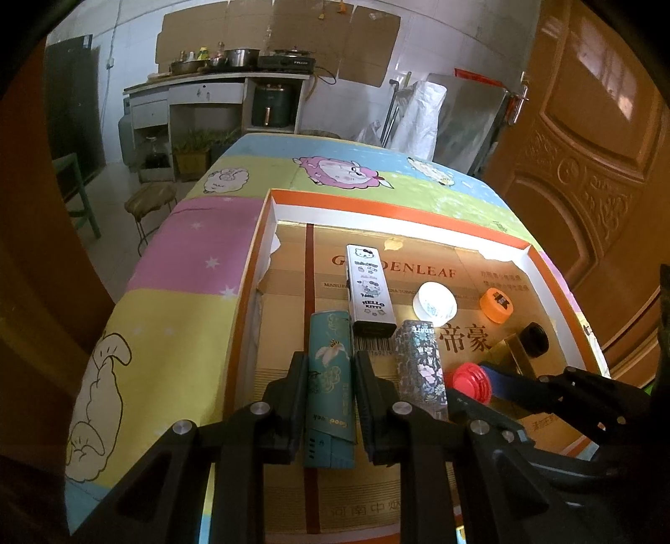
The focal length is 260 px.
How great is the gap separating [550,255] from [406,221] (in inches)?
25.41

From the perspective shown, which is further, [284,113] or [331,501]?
[284,113]

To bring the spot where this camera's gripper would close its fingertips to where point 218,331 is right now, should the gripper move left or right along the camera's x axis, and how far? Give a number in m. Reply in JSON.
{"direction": "left", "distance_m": 0.066}

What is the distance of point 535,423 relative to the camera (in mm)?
127

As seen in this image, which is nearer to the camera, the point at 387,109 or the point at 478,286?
the point at 478,286

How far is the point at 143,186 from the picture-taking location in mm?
1347

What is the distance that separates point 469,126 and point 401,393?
151.4cm

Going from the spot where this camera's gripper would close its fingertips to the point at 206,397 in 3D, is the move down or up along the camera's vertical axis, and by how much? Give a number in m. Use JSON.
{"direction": "down", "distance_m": 0.019}

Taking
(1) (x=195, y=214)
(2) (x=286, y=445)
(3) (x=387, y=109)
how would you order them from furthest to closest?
(3) (x=387, y=109) → (1) (x=195, y=214) → (2) (x=286, y=445)

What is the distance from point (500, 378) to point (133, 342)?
0.725 feet

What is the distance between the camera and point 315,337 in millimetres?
132

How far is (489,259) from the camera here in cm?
24.4

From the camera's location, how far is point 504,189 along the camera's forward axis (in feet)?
2.458

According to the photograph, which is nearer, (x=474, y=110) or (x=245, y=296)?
(x=245, y=296)

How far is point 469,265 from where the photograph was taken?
22.8cm

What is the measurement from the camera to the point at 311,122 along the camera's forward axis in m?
1.548

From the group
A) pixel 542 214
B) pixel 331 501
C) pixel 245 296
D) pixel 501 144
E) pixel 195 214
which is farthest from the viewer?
pixel 501 144

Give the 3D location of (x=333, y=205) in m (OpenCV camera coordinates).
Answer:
(0.001, -0.072, 0.206)

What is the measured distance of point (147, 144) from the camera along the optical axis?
120.1 cm

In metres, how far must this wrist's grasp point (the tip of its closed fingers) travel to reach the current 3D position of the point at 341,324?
0.019

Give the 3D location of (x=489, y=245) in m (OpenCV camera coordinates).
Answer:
(0.171, -0.051, 0.238)

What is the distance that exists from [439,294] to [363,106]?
190.8 cm

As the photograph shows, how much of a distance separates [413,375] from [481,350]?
0.076 metres

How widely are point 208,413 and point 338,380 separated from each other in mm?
68

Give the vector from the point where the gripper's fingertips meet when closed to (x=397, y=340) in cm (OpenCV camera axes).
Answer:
(3.8, -0.7, 1.3)

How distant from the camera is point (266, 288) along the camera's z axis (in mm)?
161

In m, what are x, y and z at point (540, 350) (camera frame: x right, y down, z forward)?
(0.174, 0.048, 0.158)
